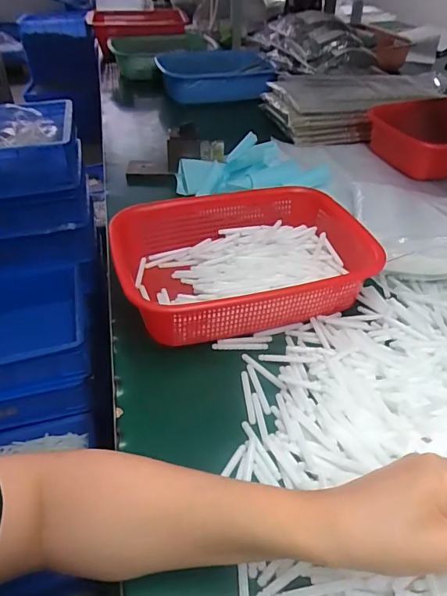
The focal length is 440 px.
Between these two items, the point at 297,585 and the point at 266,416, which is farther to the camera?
the point at 266,416

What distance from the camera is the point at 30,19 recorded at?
1771 mm

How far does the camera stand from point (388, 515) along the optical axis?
23.3cm

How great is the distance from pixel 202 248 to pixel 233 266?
2.37 inches

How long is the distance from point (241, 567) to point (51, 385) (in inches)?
28.70

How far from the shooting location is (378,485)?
245 millimetres

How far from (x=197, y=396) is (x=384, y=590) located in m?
0.22

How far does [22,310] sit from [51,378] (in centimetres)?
28.2

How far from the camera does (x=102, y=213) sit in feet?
5.72

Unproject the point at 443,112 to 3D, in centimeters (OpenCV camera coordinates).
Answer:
(46.7, -39.4, 94.1)

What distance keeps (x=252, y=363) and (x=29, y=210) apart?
2.443 feet

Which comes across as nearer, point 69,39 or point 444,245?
point 444,245

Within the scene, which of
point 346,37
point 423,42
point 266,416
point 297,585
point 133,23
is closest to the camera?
point 297,585

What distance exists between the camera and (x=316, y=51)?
40.16 inches

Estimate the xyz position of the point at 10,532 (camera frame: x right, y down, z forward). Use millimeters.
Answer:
(-134, 147, 278)

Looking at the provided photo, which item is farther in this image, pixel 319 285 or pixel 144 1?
pixel 144 1

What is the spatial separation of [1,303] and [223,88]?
73.7 centimetres

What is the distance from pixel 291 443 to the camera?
369 mm

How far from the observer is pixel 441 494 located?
0.776ft

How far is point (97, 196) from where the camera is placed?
1.78 meters

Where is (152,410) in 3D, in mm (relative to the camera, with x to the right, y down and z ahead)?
(-69, 110, 436)

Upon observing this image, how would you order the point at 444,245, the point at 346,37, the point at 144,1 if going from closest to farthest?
the point at 444,245
the point at 346,37
the point at 144,1

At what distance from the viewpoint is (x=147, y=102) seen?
105.1 centimetres
